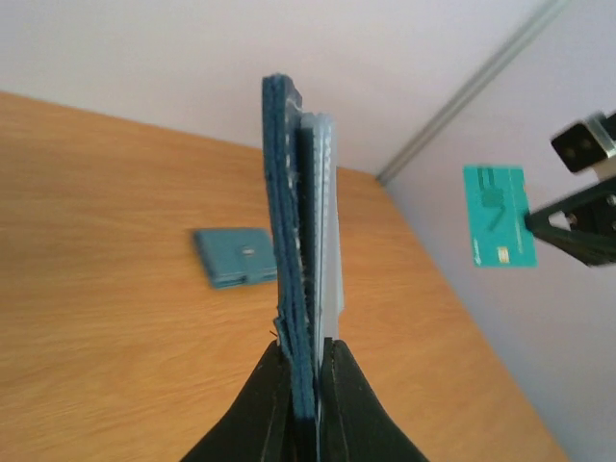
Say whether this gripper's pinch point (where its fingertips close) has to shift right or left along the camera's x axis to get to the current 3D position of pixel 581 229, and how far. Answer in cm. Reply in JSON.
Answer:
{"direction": "right", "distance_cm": 23.1}

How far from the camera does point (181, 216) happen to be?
469 mm

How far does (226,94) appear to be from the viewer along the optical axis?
1.895 ft

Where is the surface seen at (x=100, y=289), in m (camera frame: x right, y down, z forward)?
(-0.191, 0.057, 0.350)

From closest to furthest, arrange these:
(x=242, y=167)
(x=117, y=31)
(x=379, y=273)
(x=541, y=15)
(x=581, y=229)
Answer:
1. (x=581, y=229)
2. (x=117, y=31)
3. (x=242, y=167)
4. (x=379, y=273)
5. (x=541, y=15)

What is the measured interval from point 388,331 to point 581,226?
0.315 m

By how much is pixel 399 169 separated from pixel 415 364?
509 millimetres

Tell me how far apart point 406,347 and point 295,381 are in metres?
0.540

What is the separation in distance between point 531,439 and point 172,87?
0.778 metres

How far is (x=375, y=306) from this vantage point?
588 millimetres

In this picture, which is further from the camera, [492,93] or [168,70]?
[492,93]

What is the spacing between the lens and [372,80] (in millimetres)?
687

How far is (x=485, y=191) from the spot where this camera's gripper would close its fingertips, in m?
0.262

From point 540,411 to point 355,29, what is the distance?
29.77 inches

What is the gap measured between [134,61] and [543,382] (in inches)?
33.92

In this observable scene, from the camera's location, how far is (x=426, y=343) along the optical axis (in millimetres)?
604

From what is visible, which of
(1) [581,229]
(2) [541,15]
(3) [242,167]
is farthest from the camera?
(2) [541,15]

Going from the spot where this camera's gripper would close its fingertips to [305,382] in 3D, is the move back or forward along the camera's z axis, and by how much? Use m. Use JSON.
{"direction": "back", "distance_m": 0.026}

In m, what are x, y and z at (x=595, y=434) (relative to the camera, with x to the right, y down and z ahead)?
(0.504, 0.358, 0.650)

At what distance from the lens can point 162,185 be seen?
485 millimetres

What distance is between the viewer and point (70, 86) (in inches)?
18.34

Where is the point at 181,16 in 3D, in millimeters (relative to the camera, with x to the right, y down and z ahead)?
(-152, -259, 458)

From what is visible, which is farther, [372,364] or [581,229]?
[372,364]

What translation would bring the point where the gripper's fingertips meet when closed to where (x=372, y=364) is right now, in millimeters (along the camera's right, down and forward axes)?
(88, 146, 402)

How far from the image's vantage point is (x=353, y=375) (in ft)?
0.234

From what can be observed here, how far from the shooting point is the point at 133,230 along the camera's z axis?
0.413 meters
